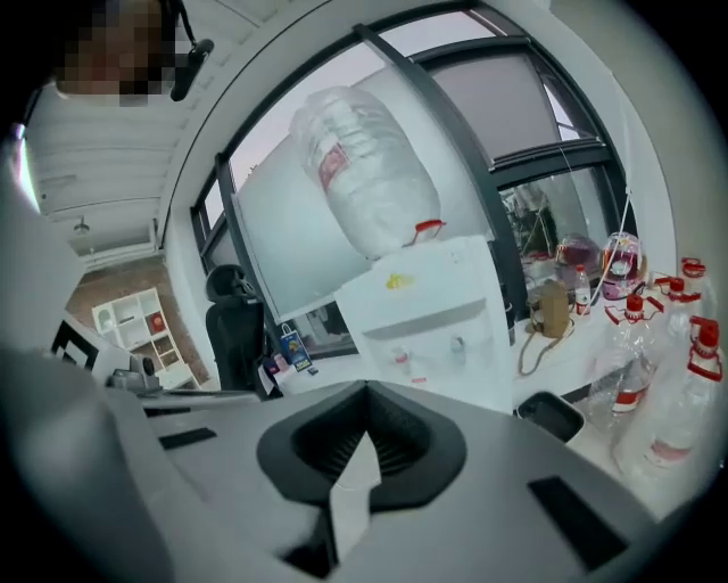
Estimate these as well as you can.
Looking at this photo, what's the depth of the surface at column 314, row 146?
318 mm
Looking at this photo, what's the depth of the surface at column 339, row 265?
1046 mm
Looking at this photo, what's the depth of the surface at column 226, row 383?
593 mm
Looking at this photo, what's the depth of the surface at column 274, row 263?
1243 mm
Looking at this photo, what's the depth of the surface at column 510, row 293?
703 mm
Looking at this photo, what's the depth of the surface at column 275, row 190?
1048 mm
